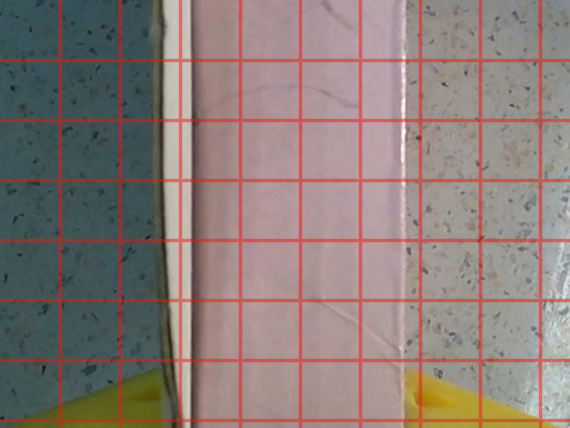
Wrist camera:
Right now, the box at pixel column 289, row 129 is 5cm from the gripper tips.
